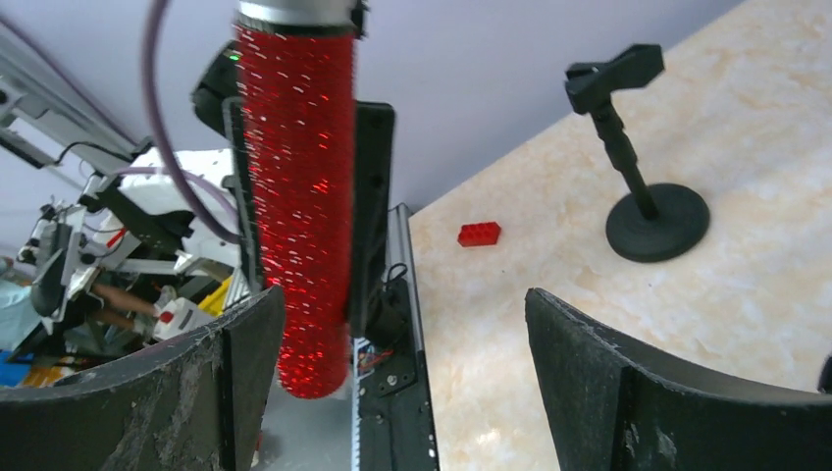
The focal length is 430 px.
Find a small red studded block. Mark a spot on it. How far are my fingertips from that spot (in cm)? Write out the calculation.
Where the fingertips would meet: at (404, 297), depth ≈ 14.9 cm
Small red studded block: at (478, 235), depth ≈ 65.8 cm
Ahead = object depth - fingertip depth = 65.8 - 14.9 = 50.9 cm
Right of the fingertips ≈ 10.0 cm
Down from the fingertips ≈ -2.6 cm
Straight-line distance = √(ahead² + right² + down²) = √(50.9² + 10.0² + (-2.6)²) = 51.9 cm
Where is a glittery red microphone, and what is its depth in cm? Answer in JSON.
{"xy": [295, 33], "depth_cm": 12.5}
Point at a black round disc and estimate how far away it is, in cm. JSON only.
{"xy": [650, 240], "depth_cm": 47.7}
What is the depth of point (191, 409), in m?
0.085
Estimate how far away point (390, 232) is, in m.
0.849
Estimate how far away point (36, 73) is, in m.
0.643
